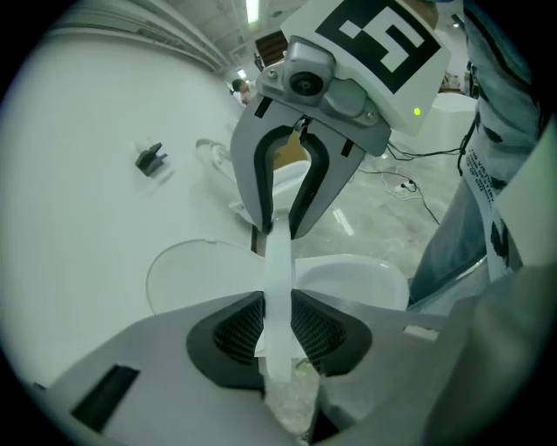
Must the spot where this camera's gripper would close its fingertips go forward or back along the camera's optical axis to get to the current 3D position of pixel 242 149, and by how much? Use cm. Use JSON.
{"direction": "back", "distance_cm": 2.0}

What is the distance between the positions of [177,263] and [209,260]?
9.1cm

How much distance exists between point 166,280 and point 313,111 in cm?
39.3

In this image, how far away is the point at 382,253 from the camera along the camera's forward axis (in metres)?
0.706

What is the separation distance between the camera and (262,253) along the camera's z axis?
1213 millimetres

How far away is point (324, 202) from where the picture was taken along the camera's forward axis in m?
0.108

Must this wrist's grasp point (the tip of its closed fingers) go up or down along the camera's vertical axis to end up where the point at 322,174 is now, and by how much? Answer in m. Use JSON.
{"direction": "up", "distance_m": 0.093}

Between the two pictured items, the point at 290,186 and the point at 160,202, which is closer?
the point at 160,202

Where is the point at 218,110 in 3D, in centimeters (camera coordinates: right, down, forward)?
(-94.6, -179.6, 158.3)

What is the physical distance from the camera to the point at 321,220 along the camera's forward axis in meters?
1.090

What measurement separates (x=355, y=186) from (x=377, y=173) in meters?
0.293

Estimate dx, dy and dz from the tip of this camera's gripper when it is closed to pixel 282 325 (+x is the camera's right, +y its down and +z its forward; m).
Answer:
(-0.004, 0.039, -0.008)

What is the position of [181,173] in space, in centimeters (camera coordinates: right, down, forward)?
(-63.3, -32.8, 71.8)

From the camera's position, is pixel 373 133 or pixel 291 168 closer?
pixel 373 133

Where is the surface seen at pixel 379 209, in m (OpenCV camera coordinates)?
(0.795, -0.111, 0.880)

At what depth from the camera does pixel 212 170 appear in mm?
722

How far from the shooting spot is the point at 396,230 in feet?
2.438

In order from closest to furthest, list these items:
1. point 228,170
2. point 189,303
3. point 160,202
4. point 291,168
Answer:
point 189,303
point 160,202
point 228,170
point 291,168

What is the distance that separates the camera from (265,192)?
0.111 meters

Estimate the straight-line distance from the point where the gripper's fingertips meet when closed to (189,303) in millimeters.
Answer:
305

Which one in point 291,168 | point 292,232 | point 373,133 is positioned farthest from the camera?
point 291,168

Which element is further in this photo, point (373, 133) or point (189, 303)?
point (189, 303)

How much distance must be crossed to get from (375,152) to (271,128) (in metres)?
0.080

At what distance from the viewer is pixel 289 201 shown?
0.959 metres

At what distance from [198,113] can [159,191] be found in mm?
1224

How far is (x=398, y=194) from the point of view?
0.853m

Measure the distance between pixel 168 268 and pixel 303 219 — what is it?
33.6 centimetres
